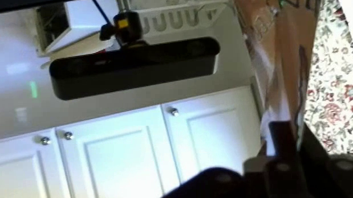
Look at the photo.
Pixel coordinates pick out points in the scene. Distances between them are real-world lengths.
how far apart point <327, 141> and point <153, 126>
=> 66 cm
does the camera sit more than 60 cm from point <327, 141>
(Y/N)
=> Y
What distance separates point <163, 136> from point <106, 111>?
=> 31 cm
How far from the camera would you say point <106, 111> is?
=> 176 cm
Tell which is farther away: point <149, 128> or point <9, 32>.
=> point <9, 32>
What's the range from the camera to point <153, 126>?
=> 158 cm
